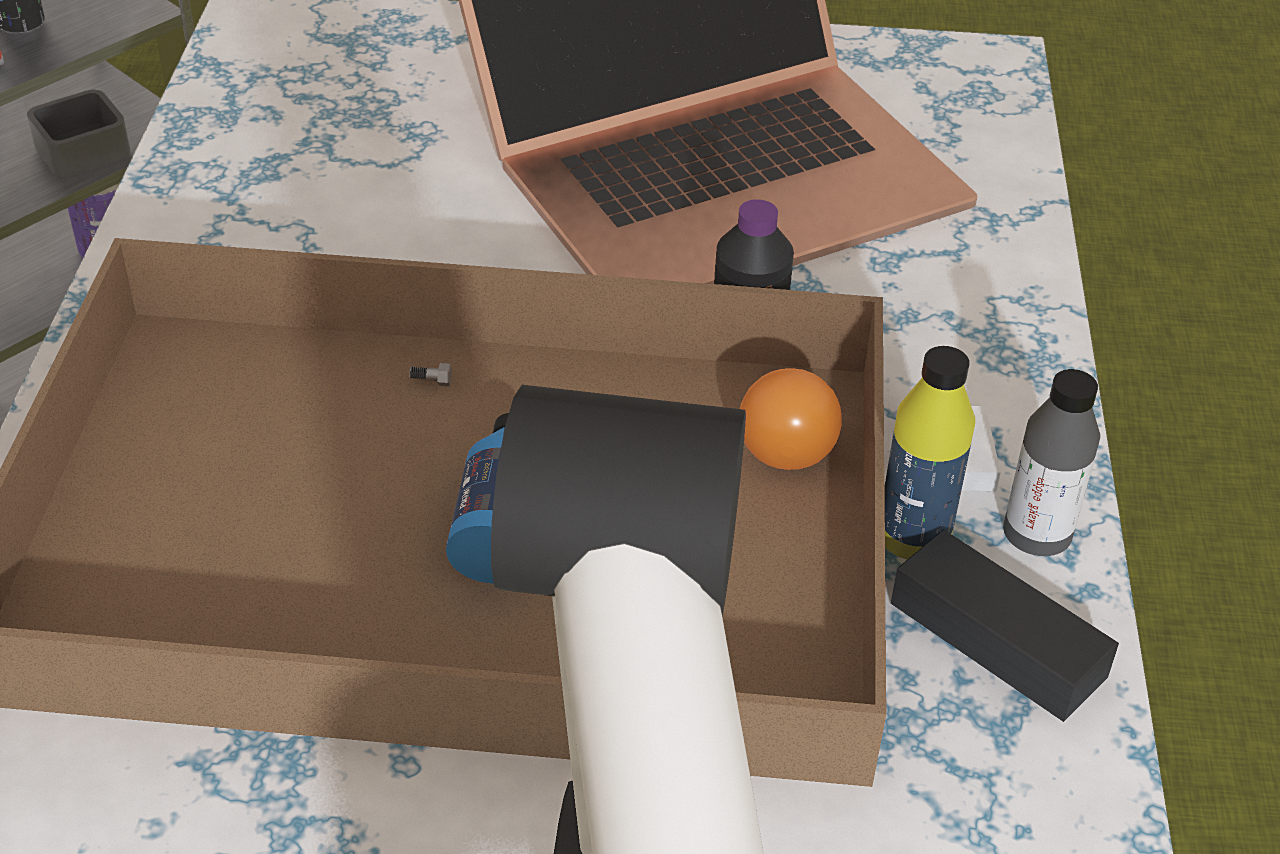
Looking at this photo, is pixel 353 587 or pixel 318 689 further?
pixel 353 587

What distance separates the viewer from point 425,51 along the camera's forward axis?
5.773 ft

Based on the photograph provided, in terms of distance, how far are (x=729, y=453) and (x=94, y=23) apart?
1.75 meters

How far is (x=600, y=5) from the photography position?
163.0 centimetres

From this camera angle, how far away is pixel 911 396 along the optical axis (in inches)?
47.82

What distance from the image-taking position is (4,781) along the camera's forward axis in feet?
3.72

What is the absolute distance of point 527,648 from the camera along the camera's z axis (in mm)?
1217

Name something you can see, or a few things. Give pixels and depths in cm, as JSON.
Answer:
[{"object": "laptop", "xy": [693, 130], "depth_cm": 165.0}, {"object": "bottle", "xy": [1054, 467], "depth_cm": 123.4}]

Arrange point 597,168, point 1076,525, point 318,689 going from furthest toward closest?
1. point 597,168
2. point 1076,525
3. point 318,689

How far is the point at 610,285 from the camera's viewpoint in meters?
1.39

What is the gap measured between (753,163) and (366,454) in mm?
479

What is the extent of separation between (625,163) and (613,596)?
3.576 ft

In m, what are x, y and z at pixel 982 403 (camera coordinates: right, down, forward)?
(0.268, -0.018, 1.410)

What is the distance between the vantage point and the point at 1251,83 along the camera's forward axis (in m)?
3.02

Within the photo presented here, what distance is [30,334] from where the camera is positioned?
220.6 centimetres

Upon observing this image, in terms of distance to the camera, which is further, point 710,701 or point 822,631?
point 822,631

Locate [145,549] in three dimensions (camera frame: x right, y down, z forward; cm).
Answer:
(-34.9, 8.6, 127.4)

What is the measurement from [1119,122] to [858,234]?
5.035 feet
